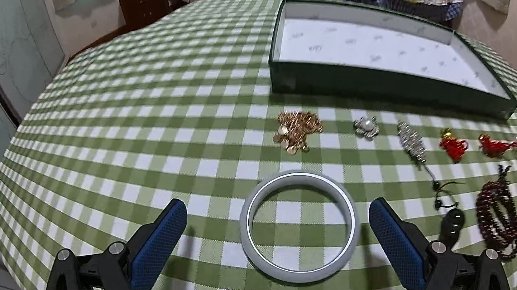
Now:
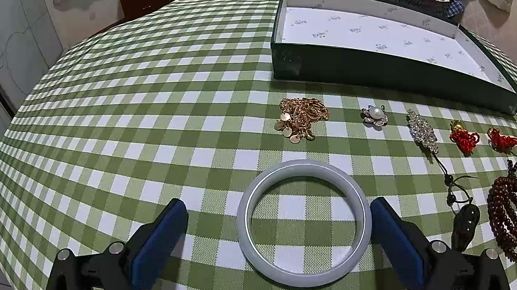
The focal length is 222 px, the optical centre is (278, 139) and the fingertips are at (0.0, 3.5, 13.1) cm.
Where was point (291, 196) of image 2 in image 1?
[287, 202]
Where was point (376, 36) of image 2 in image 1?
[370, 47]
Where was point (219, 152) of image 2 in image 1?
[223, 163]
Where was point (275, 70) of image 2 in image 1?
[273, 84]
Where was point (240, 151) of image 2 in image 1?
[242, 162]
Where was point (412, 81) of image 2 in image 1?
[404, 92]
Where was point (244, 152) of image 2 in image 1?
[245, 163]
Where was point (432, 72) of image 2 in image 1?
[423, 84]
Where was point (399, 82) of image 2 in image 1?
[391, 93]
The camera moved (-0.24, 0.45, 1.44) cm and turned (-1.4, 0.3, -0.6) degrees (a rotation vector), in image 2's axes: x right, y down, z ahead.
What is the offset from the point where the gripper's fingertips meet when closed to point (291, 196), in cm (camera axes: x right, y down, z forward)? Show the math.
In image 1: (287, 202)
Lens distortion: small
Without the rotation = (287, 202) rotated by (1.4, -0.3, 0.6) degrees = (285, 196)
Disparity in x = 285 - 291 = -6 px, too small to triangulate
Estimated depth ~ 11.9 cm
Right of the camera = (x - centre x) * depth / focal length = (291 - 278) * 11.9 / 222 = 0.7 cm
Down from the camera = (y - centre y) * depth / focal length = (196 - 139) * 11.9 / 222 = 3.1 cm
Offset = (right, down, depth) - fingertips = (0.7, 3.1, 11.9) - (0.0, 3.5, 13.1) = (0.7, -0.4, -1.2) cm
Between the fingers? yes
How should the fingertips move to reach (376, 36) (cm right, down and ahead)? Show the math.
In image 1: (370, 47)
Lens distortion: too large to triangulate
Estimated depth ~ 24.6 cm
Right of the camera ~ 12.7 cm
Down from the camera ~ -13.4 cm
Offset = (right, down, depth) - fingertips = (12.7, -13.4, 24.6) - (0.0, 3.5, 13.1) = (12.7, -16.9, 11.5) cm
Between the fingers? no
